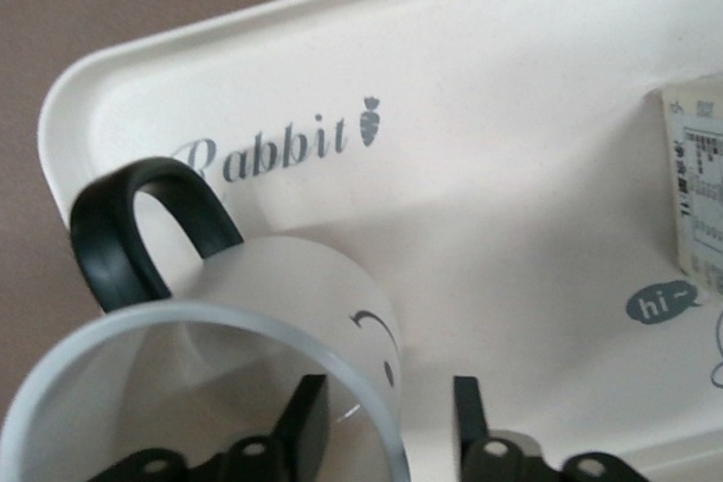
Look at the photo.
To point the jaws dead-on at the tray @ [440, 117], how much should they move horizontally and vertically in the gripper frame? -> right 1.7 centimetres; up 9.6 centimetres
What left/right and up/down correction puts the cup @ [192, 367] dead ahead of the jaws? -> left 7.3 centimetres; up 0.6 centimetres
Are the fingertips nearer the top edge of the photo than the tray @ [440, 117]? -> no
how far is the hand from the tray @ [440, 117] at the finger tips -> 10.5 centimetres
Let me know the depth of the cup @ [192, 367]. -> 19.4 centimetres
